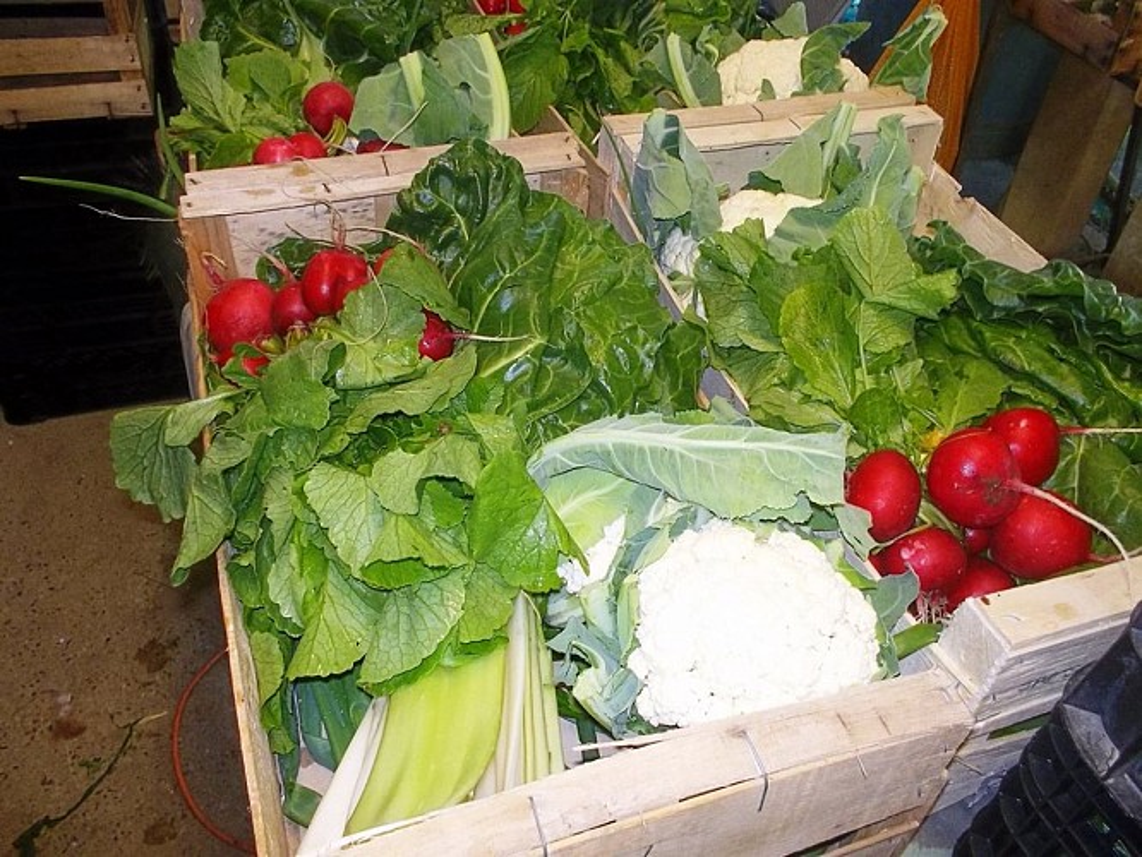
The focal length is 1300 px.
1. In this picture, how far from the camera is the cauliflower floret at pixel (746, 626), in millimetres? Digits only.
777
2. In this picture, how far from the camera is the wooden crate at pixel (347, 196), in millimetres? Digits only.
1008
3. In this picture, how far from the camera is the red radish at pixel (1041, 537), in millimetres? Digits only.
846
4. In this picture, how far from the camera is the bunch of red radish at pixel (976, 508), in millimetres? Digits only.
843
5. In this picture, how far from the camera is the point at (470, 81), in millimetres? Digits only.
1164
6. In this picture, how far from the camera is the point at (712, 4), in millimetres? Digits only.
1407
